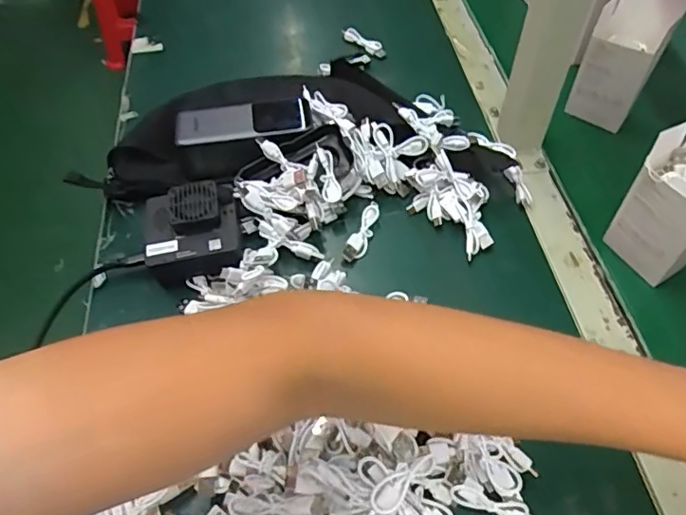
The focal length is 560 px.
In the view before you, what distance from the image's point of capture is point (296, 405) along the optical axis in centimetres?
26.8

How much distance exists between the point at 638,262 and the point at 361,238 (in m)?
0.246

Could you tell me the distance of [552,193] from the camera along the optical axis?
1.781ft

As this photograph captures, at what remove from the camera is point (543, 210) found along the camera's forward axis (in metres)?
0.527

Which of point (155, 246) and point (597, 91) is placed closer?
point (155, 246)

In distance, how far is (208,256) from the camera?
18.12 inches

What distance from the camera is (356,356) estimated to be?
0.868ft

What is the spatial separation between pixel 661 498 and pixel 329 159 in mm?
368

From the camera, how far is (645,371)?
0.269 metres

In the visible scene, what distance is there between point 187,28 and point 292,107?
32.0 centimetres

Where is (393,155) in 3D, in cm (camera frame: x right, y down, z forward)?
(4.8, -9.8, 53.0)

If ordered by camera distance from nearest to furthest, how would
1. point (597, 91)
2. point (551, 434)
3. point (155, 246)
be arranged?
point (551, 434) < point (155, 246) < point (597, 91)

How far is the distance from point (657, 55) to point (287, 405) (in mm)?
499

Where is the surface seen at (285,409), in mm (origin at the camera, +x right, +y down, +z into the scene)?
(-27, 71, 267)

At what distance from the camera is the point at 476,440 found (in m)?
0.387

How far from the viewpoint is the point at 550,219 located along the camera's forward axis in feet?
1.715

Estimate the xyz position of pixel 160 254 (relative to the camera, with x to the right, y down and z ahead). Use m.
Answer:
(-0.149, -0.003, 0.463)

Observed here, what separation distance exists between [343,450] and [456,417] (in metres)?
0.137

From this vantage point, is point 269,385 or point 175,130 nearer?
point 269,385

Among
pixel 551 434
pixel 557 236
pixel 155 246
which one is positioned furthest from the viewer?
pixel 557 236

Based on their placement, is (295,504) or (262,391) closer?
(262,391)

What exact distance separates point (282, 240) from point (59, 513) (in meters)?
0.297

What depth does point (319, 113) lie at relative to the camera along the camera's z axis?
1.831 feet
